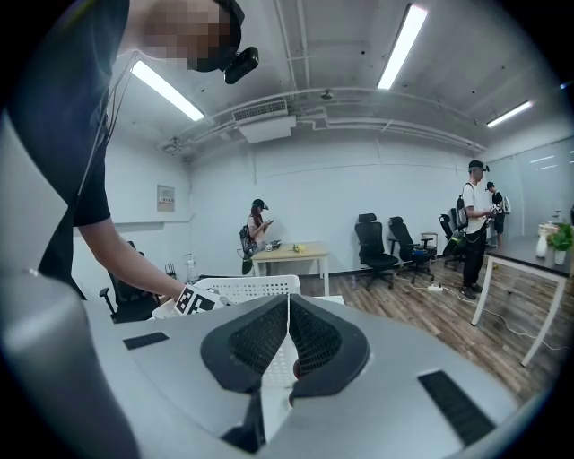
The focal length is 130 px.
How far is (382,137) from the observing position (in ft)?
7.223

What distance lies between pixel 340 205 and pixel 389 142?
183.0cm

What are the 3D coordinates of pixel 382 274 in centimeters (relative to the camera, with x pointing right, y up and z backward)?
(165.0, -80.7, -202.7)

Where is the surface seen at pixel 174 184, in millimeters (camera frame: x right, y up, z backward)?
(-2564, 1005, -2481)

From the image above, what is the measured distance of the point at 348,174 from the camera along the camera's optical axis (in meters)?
2.384

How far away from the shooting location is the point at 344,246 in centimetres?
246.8

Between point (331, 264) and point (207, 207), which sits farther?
point (207, 207)

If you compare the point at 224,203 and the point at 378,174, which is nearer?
the point at 378,174

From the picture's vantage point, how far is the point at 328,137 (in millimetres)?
2399

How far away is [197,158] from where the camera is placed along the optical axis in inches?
113.40

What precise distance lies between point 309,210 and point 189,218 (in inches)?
113.23

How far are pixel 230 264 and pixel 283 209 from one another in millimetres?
1709

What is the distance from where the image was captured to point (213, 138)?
102.27 inches

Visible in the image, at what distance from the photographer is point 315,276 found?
258.2 centimetres

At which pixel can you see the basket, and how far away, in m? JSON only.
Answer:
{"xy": [247, 290], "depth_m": 0.445}

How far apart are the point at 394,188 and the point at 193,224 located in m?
4.539

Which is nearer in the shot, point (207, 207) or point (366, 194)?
point (366, 194)

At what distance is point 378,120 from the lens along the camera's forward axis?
5.503ft
